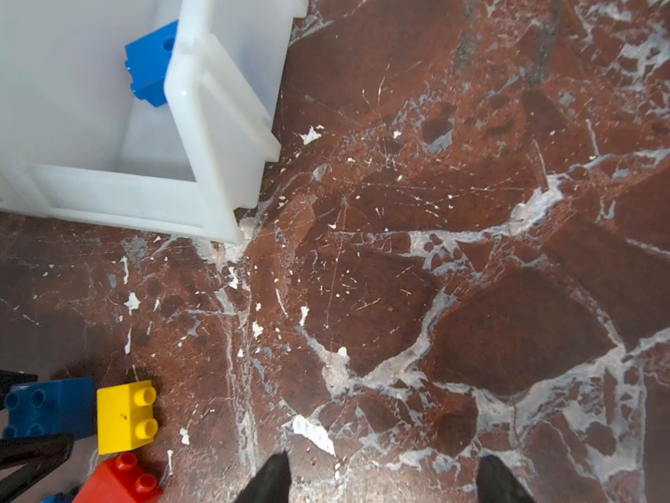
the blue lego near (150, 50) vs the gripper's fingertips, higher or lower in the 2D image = higher
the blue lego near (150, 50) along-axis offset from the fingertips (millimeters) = 171
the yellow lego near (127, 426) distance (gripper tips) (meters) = 0.16
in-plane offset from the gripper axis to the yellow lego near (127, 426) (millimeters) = 134 to the left, 53 down
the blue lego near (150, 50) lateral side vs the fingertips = left
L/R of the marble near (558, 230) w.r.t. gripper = right
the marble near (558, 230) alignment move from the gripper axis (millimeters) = 91 to the right, 34 up
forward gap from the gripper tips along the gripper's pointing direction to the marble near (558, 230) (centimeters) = 10
